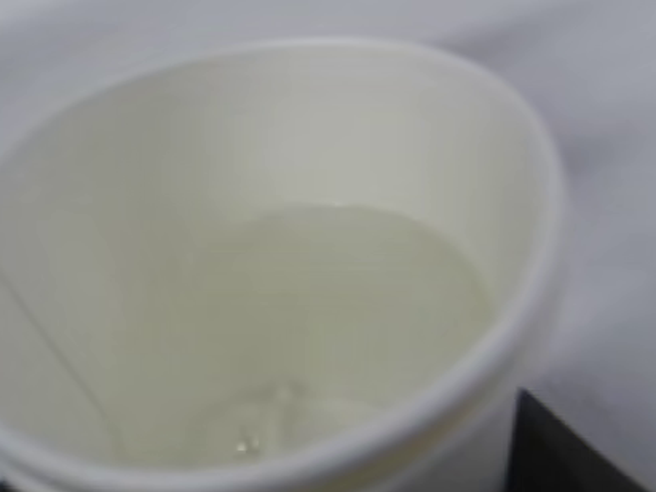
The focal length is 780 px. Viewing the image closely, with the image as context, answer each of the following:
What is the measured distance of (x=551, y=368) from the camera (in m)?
0.190

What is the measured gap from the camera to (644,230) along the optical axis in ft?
0.730

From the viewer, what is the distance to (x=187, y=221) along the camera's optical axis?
0.125 metres

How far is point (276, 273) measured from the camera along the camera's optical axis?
0.438 ft

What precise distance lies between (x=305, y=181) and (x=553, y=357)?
3.84 inches

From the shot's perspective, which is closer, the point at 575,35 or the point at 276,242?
the point at 276,242

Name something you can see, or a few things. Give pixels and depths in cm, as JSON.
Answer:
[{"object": "cup", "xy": [278, 395], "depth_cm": 14.5}]

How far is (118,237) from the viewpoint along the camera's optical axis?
0.118 metres

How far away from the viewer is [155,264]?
124mm

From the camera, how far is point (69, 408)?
0.348 feet

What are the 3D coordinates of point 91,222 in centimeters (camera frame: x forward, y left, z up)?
(11.4, 3.4, 0.3)

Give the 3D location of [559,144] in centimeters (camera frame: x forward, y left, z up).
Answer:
(25.7, -7.5, 3.3)

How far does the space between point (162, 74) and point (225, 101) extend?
10mm

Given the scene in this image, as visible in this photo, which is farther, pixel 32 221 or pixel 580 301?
pixel 580 301

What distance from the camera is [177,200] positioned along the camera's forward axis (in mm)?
123

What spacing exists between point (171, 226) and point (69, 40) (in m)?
0.276

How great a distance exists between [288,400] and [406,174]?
0.053 meters

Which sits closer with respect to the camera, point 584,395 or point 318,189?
point 318,189
